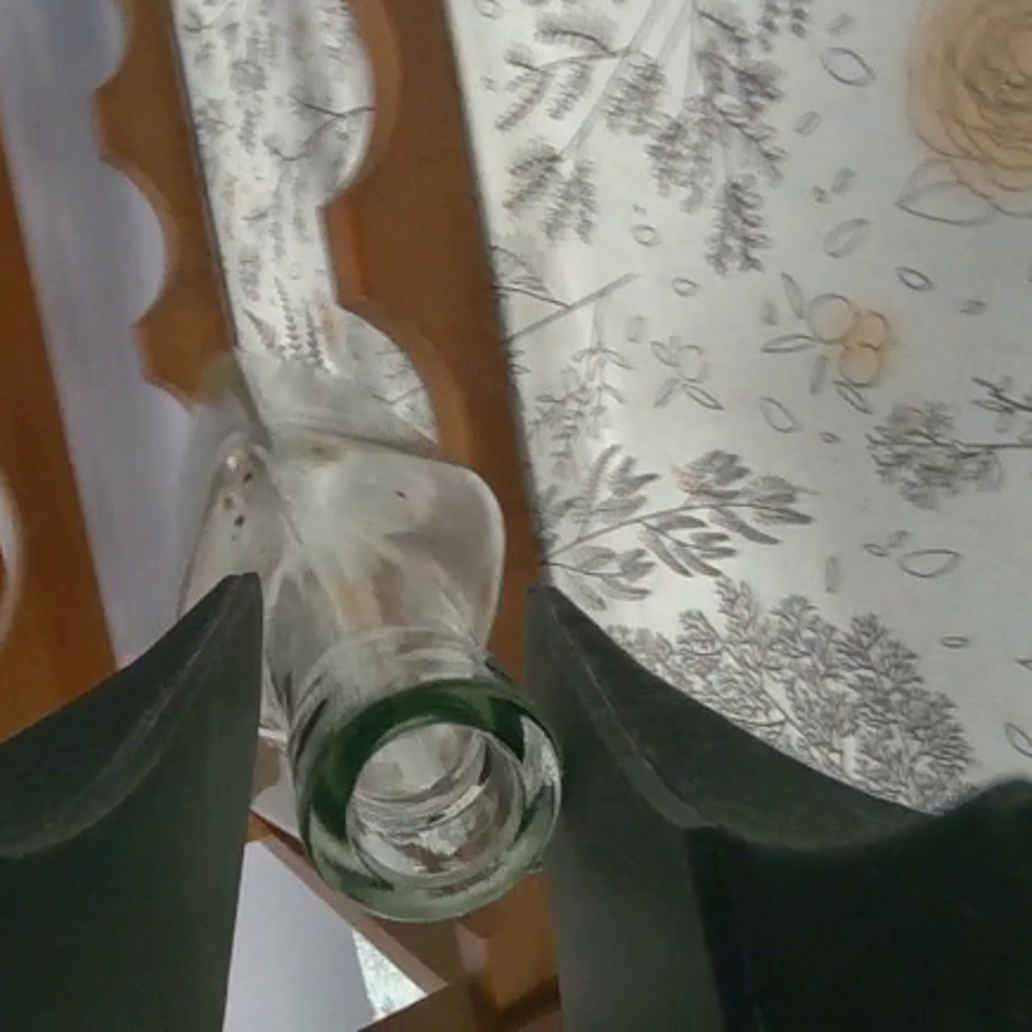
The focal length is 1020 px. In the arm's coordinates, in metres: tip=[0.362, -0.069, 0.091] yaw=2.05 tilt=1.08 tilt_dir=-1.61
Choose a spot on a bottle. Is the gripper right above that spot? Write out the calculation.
Bottle: at (391, 730)
Where the gripper would land: (808, 475)
Offset right in the picture ≈ 0.033 m, after correcting for the viewing angle (in raw pixels, the point is left of the landing spot)
Offset up in the picture ≈ 0.008 m, after correcting for the viewing angle (in raw pixels, the point is below the landing spot)
Picture right, in the arm's axes = (cos(yaw), sin(yaw)) = (cos(2.05), sin(2.05)) = (-0.461, 0.887)
Picture up, in the arm's axes = (-sin(yaw), cos(yaw)) = (-0.887, -0.461)
Move = offset right × picture right + offset up × picture up = 0.033 × (-0.461, 0.887) + 0.008 × (-0.887, -0.461) = (-0.022, 0.026) m
Target = tip + move = (0.362, -0.069) + (-0.022, 0.026) = (0.340, -0.043) m
Distance to move = √((-0.022)² + 0.026²) = 0.034 m
Lined up (within 0.02 m)? 0.034 ≥ 0.02, so no
